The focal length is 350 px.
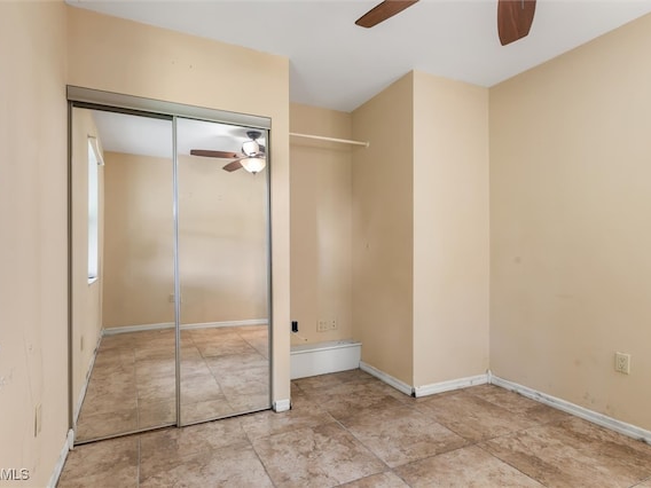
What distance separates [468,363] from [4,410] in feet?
10.1

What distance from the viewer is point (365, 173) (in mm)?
3510

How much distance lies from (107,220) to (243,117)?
1411 mm

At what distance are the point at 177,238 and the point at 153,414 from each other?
121 cm

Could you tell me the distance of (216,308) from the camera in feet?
8.69

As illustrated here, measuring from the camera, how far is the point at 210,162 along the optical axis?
8.21 feet

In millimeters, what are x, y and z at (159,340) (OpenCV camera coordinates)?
(-1306, 762, 2704)

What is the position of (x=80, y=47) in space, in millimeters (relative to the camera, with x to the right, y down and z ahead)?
(-1461, -1173, 2035)

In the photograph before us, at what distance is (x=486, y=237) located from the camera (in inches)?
126

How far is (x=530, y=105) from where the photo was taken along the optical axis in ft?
9.44

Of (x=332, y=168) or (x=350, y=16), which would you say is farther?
(x=332, y=168)

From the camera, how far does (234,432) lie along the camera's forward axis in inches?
89.0

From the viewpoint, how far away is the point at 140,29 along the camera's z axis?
2185 millimetres

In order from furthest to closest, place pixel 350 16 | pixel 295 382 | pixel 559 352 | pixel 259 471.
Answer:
pixel 295 382, pixel 559 352, pixel 350 16, pixel 259 471

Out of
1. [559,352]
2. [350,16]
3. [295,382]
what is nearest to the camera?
[350,16]

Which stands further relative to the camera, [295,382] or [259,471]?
[295,382]

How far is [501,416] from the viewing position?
2.54 meters

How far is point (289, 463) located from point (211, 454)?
470mm

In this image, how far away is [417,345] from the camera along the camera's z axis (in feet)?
9.45

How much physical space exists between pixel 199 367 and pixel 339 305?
1608 mm

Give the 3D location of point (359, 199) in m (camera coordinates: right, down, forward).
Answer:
(0.35, -0.46, 3.60)

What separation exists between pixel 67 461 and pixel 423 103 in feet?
11.3

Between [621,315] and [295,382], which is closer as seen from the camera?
[621,315]
